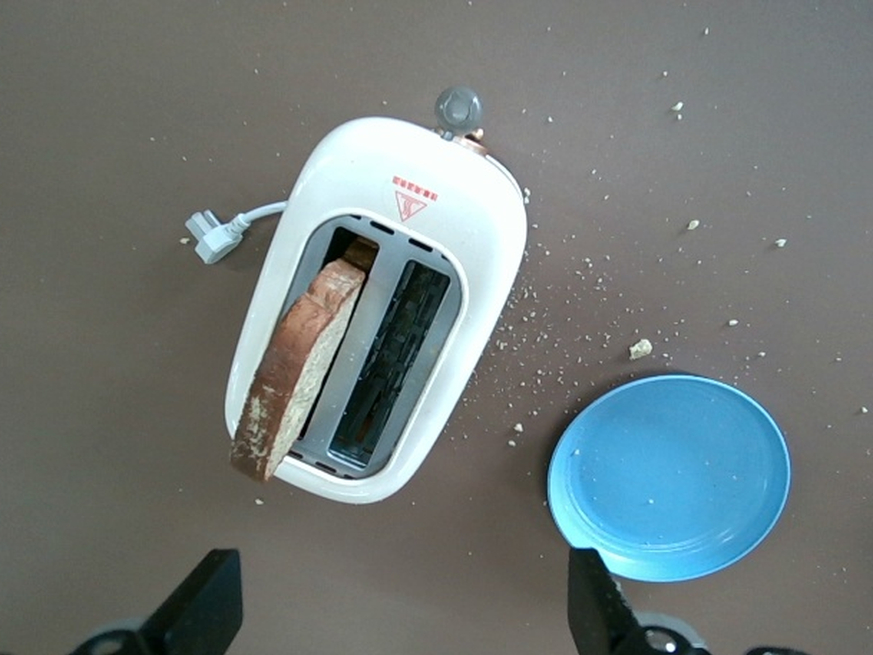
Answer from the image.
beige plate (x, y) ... Not in this picture.
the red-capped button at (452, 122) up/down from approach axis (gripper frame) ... No red-capped button in view.
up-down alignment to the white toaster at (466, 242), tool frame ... 0.106 m up.
